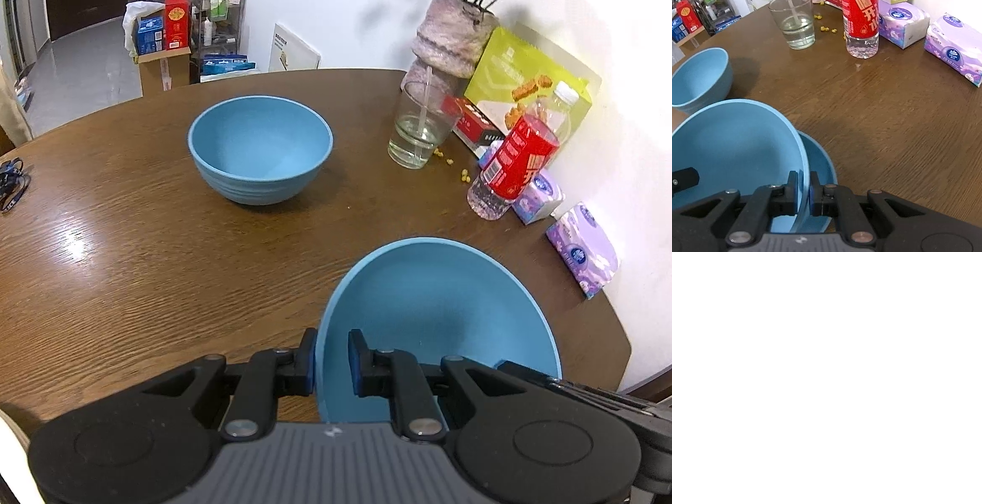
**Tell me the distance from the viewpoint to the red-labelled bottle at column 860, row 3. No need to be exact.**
About 11 in.

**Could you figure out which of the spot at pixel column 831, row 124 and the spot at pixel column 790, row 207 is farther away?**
The spot at pixel column 831, row 124.

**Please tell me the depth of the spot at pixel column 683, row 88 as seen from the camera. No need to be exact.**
About 14 in.

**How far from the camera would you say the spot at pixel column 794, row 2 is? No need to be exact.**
About 15 in.

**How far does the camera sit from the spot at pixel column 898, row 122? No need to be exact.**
About 12 in.

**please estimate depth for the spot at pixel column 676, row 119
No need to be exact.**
About 14 in.

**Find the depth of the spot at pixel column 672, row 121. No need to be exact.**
About 14 in.

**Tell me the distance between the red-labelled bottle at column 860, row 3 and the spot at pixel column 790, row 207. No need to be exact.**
About 12 in.

